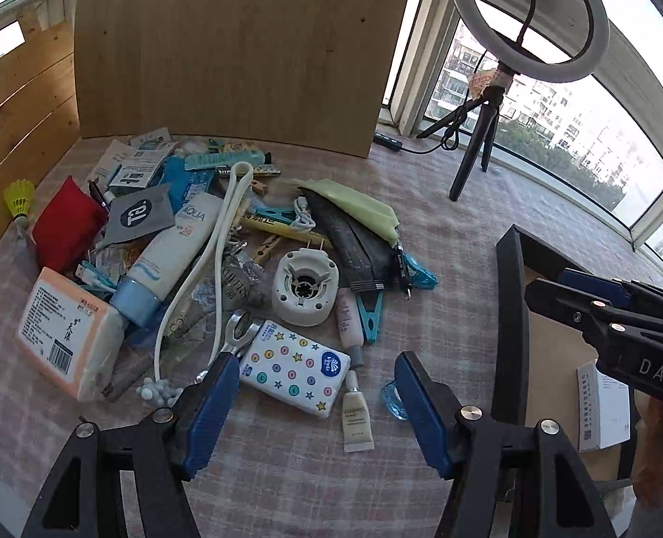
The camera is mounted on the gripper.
How far from the camera would you say the surface at (385, 258) is in inches? Round it. Answer: 11
What depth does the camera see the surface at (85, 306) at in inches? Round it. Answer: 7
For the surface at (156, 175) and the surface at (248, 389), how much farther from the camera is the first in inches? Round it. Answer: 3
Taking depth into account, what's the distance between the surface at (248, 389) and the surface at (325, 199) in inches? Round it. Answer: 8
Need depth of the surface at (373, 165) from the camera. Report lengths in inches. Round it. Answer: 16
Next, the distance between the surface at (85, 306) and the surface at (373, 165). Report lengths in inches. Round it. Answer: 16
